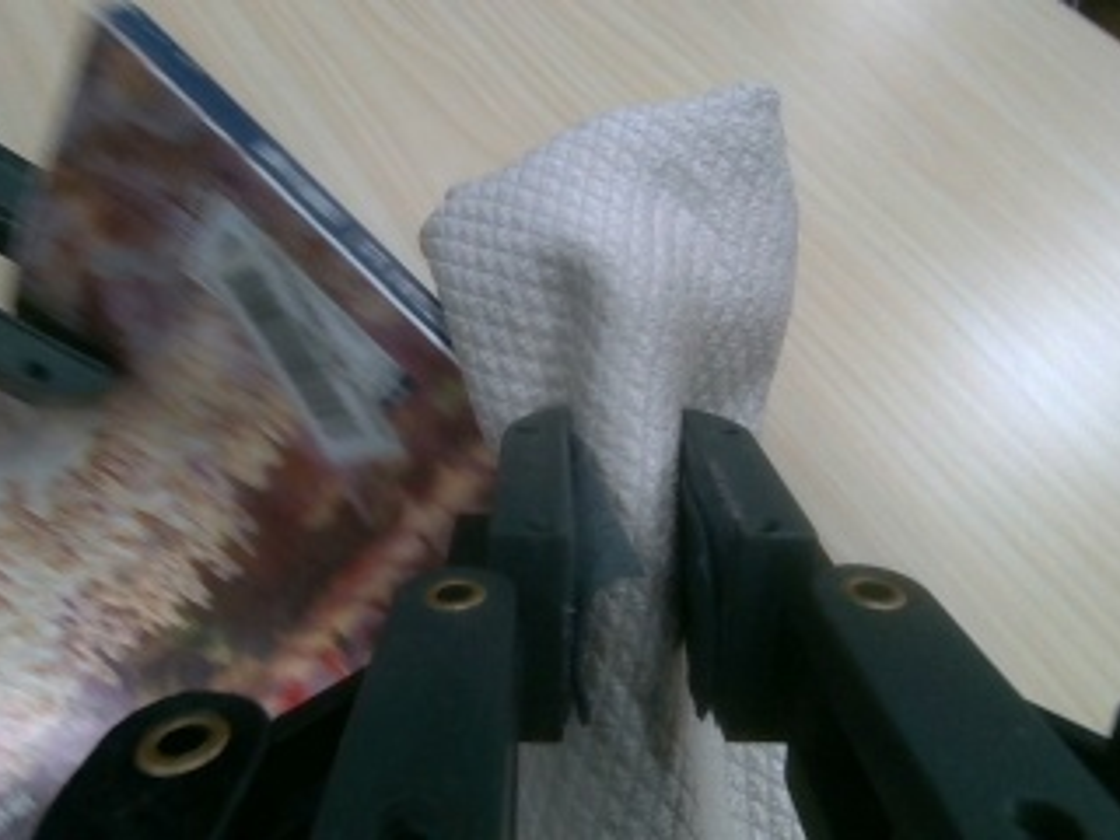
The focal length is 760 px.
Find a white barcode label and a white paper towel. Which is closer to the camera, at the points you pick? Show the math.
White barcode label: pixel (344, 376), depth ~ 12.7 cm
White paper towel: pixel (610, 253), depth ~ 9.2 cm
Depths: 9.2 < 12.7
Closer: white paper towel
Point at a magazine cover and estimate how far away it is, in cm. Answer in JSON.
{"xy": [152, 544], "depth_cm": 15.7}
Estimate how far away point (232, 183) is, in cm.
11.2
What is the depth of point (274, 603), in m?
0.16
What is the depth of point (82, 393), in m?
0.14
